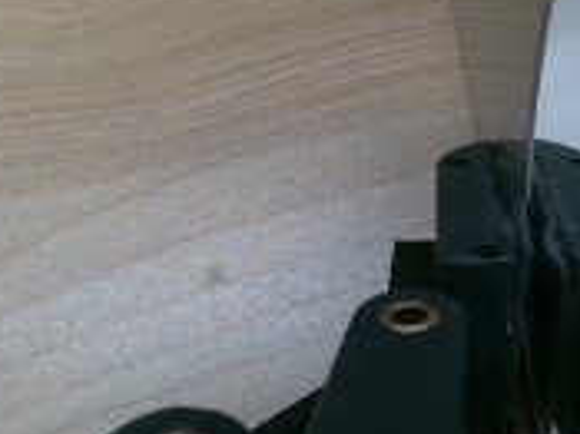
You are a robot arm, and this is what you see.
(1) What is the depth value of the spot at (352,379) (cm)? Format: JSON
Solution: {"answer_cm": 6.4}
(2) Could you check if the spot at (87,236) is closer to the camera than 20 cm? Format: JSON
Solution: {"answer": true}
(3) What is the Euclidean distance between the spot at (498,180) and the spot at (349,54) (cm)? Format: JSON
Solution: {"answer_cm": 5.2}
